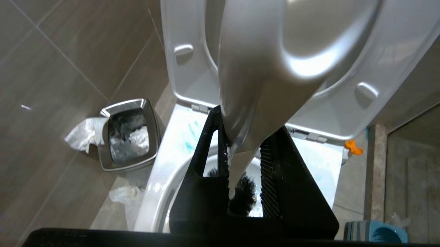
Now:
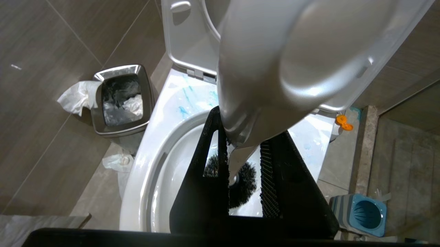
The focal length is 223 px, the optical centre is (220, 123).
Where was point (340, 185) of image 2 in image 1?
[354, 209]
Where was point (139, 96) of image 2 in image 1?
[145, 127]
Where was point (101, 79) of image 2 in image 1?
[108, 115]
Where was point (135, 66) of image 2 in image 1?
[140, 100]
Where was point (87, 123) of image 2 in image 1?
[94, 158]
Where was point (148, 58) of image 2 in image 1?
[152, 92]
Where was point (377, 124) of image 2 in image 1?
[387, 143]
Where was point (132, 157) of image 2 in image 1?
[140, 188]
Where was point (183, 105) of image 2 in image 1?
[189, 140]
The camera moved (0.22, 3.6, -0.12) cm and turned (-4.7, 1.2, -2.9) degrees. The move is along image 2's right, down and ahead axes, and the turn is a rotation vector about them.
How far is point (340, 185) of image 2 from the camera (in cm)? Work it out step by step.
Same point in image 1: (354, 209)
Lens distortion: small
Without the rotation = (354, 209) rotated by (4.7, -1.2, 2.9) degrees = (340, 194)
Parallax in y = 194 - 185 = 9 px, too small to triangulate
Depth by eye ≈ 84.5 cm
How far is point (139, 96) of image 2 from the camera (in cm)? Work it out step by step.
Same point in image 1: (145, 127)
Lens distortion: small
Without the rotation = (145, 127) rotated by (4.7, -1.2, 2.9) degrees = (140, 105)
Parallax in y = 105 - 96 = 9 px, too small to triangulate
Depth by eye ≈ 78.6 cm
